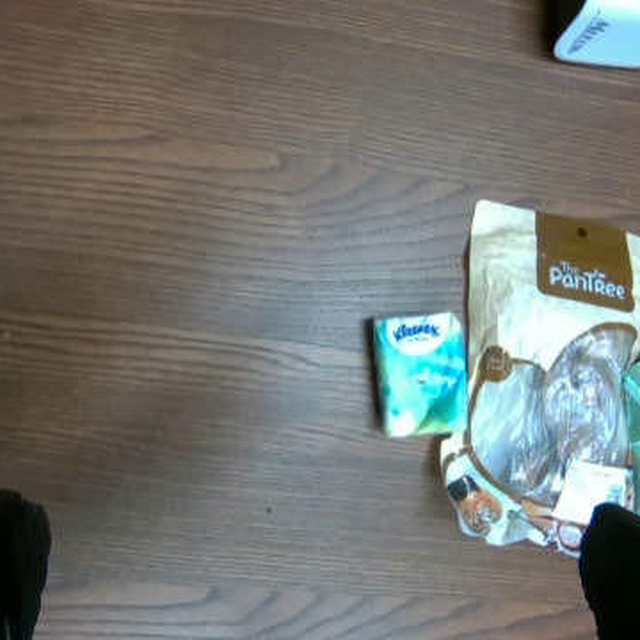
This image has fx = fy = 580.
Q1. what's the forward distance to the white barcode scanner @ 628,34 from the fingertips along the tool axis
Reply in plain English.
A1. The along-axis distance from the fingertips to the white barcode scanner @ 628,34 works out to 356 mm.

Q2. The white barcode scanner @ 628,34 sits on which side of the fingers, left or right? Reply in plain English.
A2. To grasp the white barcode scanner @ 628,34, the jaws have to slide right.

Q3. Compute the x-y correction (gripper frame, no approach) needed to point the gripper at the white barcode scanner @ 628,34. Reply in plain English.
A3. The sideways and vertical offset from the gripper's axis to the white barcode scanner @ 628,34 is 212 mm right and 76 mm up.

